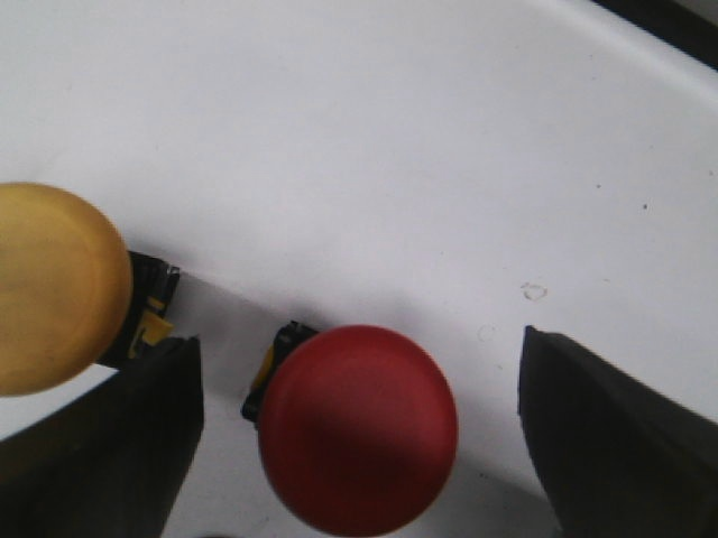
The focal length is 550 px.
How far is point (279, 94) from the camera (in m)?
0.190
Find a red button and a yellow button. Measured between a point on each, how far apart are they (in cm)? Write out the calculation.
Red button: at (357, 428), depth ≈ 10.4 cm
Yellow button: at (51, 286), depth ≈ 9.8 cm
Difference across the image ≈ 6.0 cm
Depth difference = 10.4 − 9.8 = 0.6 cm
Total distance = √(difference across the image² + depth difference²) = √(6.0² + 0.6²) = 6.0 cm
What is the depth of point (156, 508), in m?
0.092
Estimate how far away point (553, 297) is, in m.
0.197
